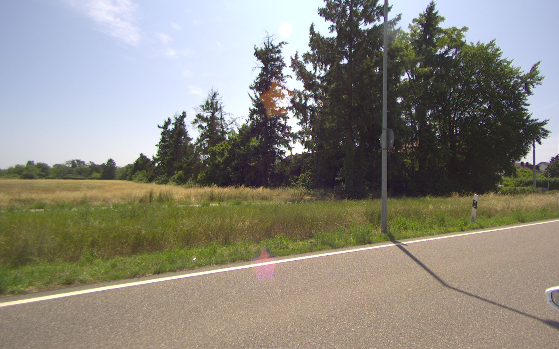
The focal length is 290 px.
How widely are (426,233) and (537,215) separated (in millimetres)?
8156

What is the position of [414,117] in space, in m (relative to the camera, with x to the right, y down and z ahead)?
(13.59, -5.87, 29.31)

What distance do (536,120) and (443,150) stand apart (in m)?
9.01

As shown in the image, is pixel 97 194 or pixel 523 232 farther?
pixel 97 194

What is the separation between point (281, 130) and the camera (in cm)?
4036

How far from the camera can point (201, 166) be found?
163ft

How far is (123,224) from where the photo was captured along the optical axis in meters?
6.35

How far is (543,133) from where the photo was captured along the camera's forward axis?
27441 millimetres

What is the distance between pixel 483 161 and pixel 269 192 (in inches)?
1057

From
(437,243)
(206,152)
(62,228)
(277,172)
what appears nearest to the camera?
(62,228)

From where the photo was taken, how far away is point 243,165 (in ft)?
125

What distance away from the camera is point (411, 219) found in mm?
9348

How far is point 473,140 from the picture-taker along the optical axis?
29.4 meters

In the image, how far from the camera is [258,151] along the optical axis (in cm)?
3759

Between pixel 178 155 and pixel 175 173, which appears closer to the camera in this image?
pixel 175 173

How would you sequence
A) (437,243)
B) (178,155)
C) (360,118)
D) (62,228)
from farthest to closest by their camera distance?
(178,155)
(360,118)
(437,243)
(62,228)

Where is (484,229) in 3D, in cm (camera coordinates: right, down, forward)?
(635, 159, 900)

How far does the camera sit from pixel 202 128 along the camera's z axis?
48.1 meters

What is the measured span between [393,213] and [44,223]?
9.79 metres

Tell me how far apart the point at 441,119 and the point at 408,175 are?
6.47m

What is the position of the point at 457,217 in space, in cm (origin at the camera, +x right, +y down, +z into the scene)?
(601, 134, 979)

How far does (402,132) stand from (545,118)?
15607 mm

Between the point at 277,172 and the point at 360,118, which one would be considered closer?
the point at 360,118
